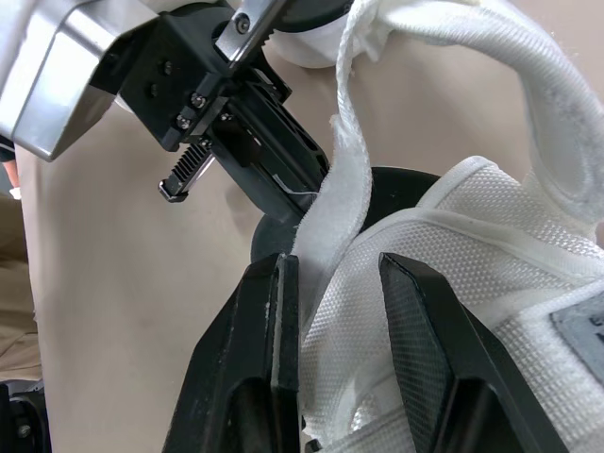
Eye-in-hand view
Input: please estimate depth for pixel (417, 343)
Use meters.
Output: Approx. 0.071 metres.
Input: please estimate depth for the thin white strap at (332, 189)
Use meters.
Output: Approx. 0.098 metres.
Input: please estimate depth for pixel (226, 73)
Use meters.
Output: Approx. 0.125 metres.
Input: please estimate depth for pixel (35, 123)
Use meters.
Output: Approx. 0.094 metres.
